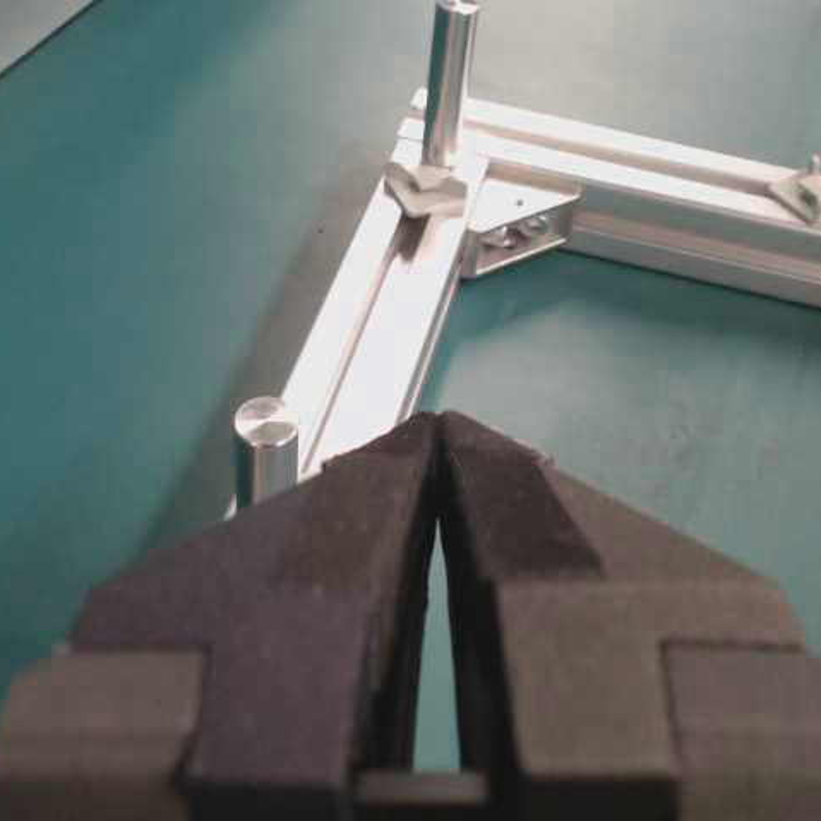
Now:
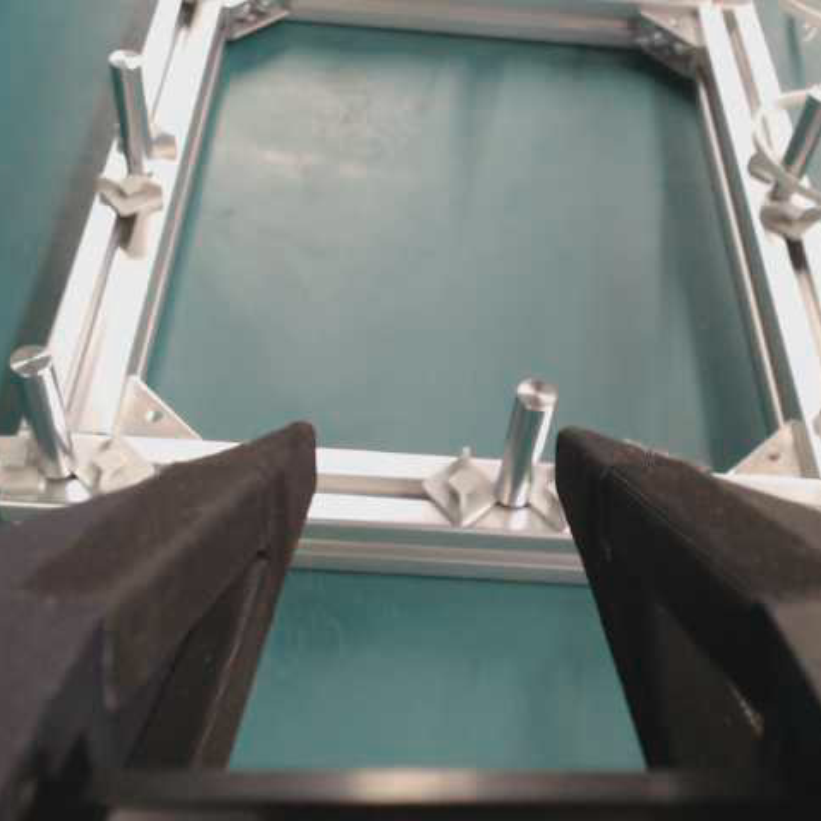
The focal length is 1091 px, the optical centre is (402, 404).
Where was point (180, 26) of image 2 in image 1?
[396, 250]
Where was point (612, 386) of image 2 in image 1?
out of view
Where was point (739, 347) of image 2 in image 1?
out of view
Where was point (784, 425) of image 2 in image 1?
out of view
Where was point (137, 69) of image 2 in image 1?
[286, 443]
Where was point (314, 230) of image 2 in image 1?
hidden
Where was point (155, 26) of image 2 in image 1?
[353, 252]
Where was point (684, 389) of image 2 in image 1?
out of view
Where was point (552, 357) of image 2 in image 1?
out of view
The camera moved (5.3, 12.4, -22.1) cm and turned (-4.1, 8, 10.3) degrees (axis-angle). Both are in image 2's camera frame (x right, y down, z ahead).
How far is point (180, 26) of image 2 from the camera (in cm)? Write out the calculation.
Same point in image 1: (396, 250)
Lens distortion: small
With the camera's turn undone = (396, 250) rotated by (4.1, -8, -10.3) degrees = (207, 185)
Parallax in y = 185 - 26 = 159 px
Pixels from centre = 185 - 404 = -219 px
Depth = (focal length · move down - pixels from centre · move ahead) / parallax = (1091 · 12.4 - (-219) · (-22.1)) / 159 = (13528.4 - 4839.9) / 159 = 8688.5 / 159 = 54.6 cm
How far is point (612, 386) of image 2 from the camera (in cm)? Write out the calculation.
Same point in image 1: out of view, so can't triangulate
Depth by eye ≈ 42.8 cm
